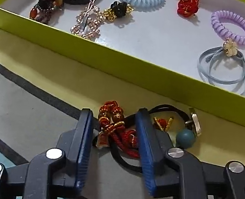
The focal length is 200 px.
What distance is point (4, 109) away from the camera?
0.136 metres

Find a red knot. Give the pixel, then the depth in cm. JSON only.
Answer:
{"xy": [187, 4], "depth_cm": 18.9}

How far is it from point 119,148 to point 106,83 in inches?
2.04

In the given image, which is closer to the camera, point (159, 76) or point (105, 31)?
point (159, 76)

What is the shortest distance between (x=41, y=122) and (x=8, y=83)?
0.160ft

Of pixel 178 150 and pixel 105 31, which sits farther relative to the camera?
pixel 105 31

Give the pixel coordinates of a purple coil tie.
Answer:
(233, 25)

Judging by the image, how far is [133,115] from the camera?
0.136 m

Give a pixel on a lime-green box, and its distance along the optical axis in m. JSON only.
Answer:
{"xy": [114, 54], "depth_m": 0.129}

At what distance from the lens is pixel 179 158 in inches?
3.16

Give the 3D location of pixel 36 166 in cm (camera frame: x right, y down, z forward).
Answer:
(-3.3, 2.8, 7.2)

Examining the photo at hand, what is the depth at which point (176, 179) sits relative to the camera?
0.073 metres

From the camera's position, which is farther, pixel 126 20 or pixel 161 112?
pixel 126 20

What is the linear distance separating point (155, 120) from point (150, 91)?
0.024m

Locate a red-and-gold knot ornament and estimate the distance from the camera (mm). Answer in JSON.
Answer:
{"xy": [112, 118], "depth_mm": 131}

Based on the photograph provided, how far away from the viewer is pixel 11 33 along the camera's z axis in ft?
0.572

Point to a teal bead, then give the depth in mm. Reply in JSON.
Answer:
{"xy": [184, 134], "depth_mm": 122}

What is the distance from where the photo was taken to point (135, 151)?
0.125 m

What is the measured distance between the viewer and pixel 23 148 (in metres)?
0.123

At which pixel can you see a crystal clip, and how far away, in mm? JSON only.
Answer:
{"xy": [86, 22], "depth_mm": 177}

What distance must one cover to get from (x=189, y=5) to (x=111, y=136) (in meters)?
0.157

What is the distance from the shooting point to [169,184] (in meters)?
0.072

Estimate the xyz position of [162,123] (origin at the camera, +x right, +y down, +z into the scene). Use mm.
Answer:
(27, 17, 134)
